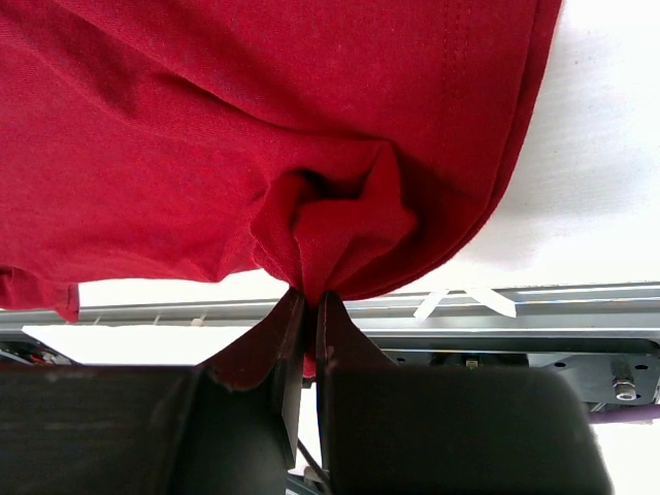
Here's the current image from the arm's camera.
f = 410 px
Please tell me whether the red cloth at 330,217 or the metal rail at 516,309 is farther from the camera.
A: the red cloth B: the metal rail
B: the metal rail
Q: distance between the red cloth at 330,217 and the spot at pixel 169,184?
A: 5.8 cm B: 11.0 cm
B: 11.0 cm
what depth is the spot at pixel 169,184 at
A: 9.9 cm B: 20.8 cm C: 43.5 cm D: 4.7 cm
B: 20.8 cm
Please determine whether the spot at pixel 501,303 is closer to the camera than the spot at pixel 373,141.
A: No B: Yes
A: No
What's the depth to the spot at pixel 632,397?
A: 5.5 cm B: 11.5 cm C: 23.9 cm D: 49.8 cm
C: 23.9 cm
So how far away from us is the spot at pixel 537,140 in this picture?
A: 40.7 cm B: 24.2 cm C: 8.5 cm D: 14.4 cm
D: 14.4 cm
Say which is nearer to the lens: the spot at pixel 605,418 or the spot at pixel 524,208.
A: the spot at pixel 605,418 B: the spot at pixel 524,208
B: the spot at pixel 524,208
